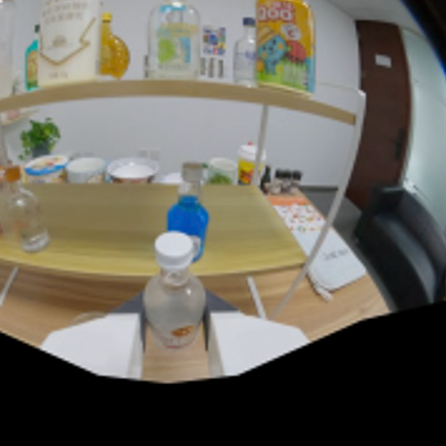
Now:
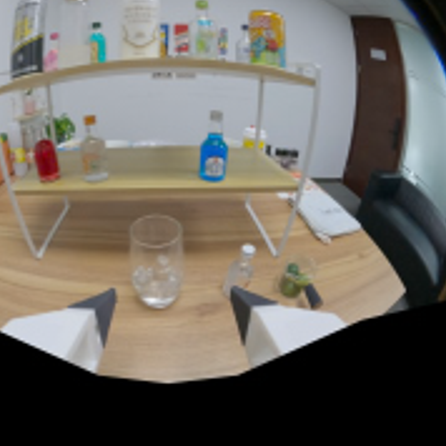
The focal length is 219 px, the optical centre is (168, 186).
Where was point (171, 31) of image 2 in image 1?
hidden
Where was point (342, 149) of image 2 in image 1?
[341, 157]
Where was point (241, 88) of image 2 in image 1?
hidden
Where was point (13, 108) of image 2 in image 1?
out of view
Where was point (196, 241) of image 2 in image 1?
hidden
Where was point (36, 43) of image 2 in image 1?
out of view
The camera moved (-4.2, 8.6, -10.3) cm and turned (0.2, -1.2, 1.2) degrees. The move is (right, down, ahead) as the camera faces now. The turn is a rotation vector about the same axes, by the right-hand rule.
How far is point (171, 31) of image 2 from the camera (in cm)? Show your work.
Match in image 1: hidden, so can't triangulate
Estimated depth ≈ 163.9 cm
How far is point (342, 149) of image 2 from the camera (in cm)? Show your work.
Match in image 1: (341, 157)
Lens distortion: too large to triangulate
Estimated depth ≈ 218.4 cm
